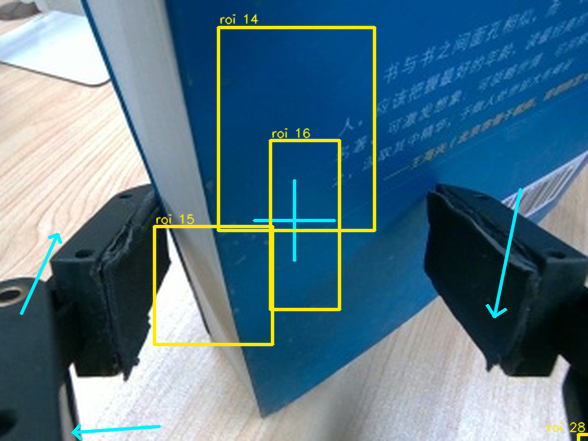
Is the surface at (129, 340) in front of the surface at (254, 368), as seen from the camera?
yes

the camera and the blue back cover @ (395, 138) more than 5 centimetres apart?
yes

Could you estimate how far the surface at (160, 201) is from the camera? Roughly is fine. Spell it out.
nine centimetres

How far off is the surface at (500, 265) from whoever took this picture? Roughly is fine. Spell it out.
eight centimetres

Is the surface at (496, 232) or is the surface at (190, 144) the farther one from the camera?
the surface at (496, 232)

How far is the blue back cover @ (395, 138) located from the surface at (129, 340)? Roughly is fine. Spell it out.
six centimetres

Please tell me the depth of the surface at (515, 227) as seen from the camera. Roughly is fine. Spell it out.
eight centimetres

